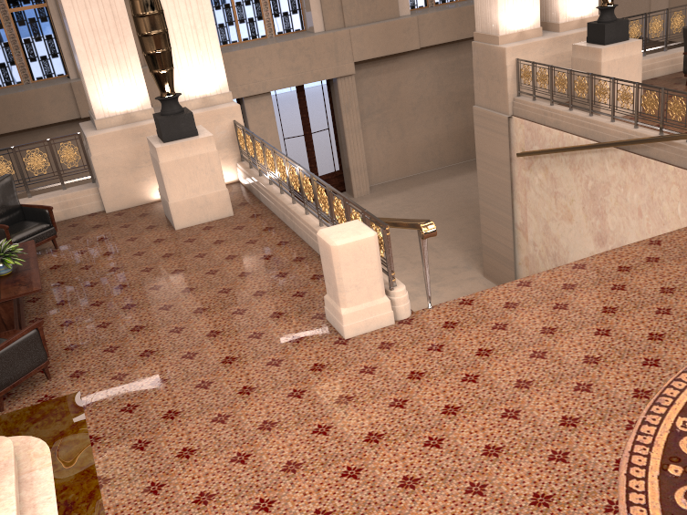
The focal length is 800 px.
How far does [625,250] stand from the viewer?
723 cm

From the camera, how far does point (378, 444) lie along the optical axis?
505 cm

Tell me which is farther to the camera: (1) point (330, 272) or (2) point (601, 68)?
(2) point (601, 68)

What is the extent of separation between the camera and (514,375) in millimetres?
5561

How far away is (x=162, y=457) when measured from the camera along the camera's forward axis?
17.3 ft

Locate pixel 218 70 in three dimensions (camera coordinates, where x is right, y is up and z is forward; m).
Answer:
(-1.59, 2.37, 10.75)

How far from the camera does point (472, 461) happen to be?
15.6 feet

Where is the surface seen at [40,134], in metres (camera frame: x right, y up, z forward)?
(-6.07, 2.43, 16.87)

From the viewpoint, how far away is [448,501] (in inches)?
175

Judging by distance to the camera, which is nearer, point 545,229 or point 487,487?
point 487,487

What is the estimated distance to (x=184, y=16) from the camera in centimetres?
1042

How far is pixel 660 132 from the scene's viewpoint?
9395 mm

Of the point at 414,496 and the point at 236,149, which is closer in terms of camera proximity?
the point at 414,496

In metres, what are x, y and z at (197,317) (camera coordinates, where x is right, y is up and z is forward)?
(-1.30, -0.54, 7.21)

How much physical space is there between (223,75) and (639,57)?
557 centimetres

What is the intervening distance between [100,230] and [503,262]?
657cm

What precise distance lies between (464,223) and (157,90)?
22.1ft

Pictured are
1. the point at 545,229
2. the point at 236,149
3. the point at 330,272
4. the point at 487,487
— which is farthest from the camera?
the point at 545,229

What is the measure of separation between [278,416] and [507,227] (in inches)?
321

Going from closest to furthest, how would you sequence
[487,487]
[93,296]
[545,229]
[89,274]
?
[487,487] < [93,296] < [89,274] < [545,229]

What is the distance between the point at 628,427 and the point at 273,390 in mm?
2504

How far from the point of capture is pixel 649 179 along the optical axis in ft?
31.4

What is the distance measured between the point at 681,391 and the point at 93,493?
12.6 ft
